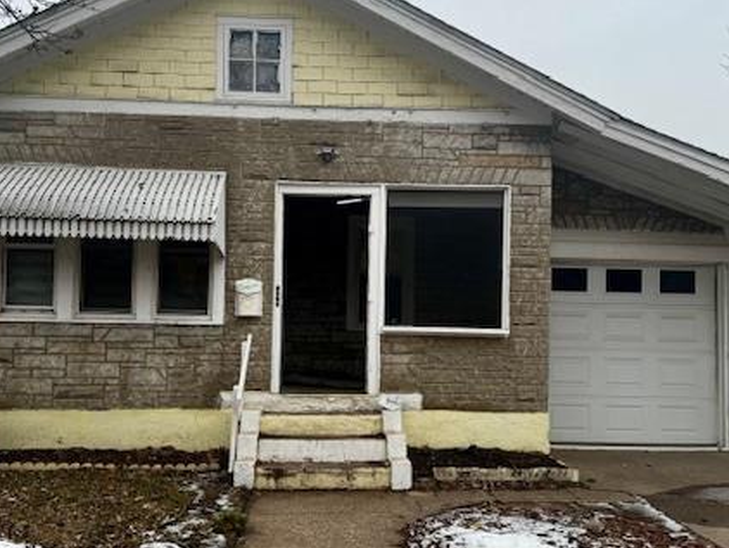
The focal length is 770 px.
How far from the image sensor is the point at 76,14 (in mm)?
8036

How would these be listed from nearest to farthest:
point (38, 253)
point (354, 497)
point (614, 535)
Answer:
1. point (614, 535)
2. point (354, 497)
3. point (38, 253)

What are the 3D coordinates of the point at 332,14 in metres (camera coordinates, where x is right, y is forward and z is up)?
(-0.36, 8.64, 2.88)

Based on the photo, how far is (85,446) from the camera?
322 inches

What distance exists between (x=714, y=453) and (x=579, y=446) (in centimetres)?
164

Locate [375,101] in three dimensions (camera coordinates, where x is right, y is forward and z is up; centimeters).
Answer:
(12, 859, 191)

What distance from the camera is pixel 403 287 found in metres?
8.51

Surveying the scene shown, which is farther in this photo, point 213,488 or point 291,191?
point 291,191

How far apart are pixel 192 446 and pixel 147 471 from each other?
625 millimetres

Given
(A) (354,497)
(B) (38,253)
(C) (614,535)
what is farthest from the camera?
(B) (38,253)

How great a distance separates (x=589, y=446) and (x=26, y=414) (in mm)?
6819

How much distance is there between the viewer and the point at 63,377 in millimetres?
8223

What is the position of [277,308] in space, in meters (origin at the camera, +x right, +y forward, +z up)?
(-0.97, 8.44, -0.38)

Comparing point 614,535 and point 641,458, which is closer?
point 614,535

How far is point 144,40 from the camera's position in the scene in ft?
27.9

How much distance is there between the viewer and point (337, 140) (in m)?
8.53

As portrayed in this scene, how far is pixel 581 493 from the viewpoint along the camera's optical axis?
738 centimetres

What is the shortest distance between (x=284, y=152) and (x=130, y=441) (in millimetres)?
3565

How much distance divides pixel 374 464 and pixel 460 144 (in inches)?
142

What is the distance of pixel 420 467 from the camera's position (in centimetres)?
767

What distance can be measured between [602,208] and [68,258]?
647 cm

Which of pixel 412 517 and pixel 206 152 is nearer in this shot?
pixel 412 517

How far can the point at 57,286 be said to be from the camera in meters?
8.27
